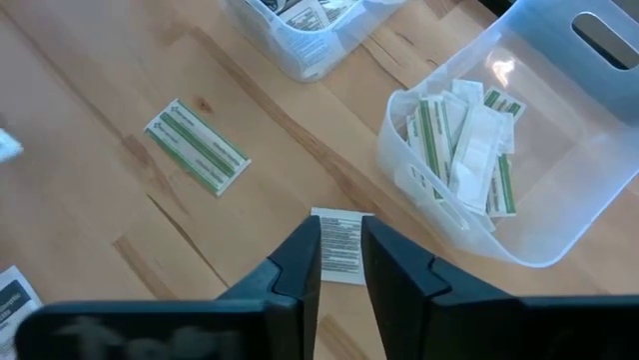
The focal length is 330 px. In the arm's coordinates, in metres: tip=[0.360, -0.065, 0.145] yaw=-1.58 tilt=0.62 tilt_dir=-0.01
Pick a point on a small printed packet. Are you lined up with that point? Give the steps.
Small printed packet: at (340, 245)
Spot straight below the gripper: (331, 252)
Offset right in the picture ≈ 0.008 m
Offset up in the picture ≈ 0.005 m
Picture right, in the arm's axes = (cos(yaw), sin(yaw)) = (cos(-1.58), sin(-1.58)) = (-0.009, -1.000)
Picture up, in the arm's axes = (-sin(yaw), cos(yaw)) = (1.000, -0.009)
Move = offset right × picture right + offset up × picture up = 0.008 × (-0.009, -1.000) + 0.005 × (1.000, -0.009) = (0.005, -0.008) m
New position = tip + move = (0.360, -0.065) + (0.005, -0.008) = (0.365, -0.073) m
Length of the move = √(0.005² + (-0.008)²) = 0.009 m
Lined up (within 0.02 m)? 0.009 < 0.02, so yes
